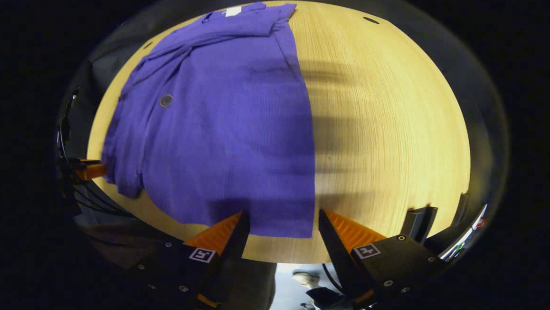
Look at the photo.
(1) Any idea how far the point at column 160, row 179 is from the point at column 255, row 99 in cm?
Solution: 14.9 centimeters
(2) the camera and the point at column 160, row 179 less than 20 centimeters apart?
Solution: yep
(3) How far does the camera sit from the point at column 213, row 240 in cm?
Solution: 8.7 centimeters
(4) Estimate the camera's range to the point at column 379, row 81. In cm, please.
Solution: 14.7 centimeters
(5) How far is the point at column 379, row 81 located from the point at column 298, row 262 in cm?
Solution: 27.2 centimeters
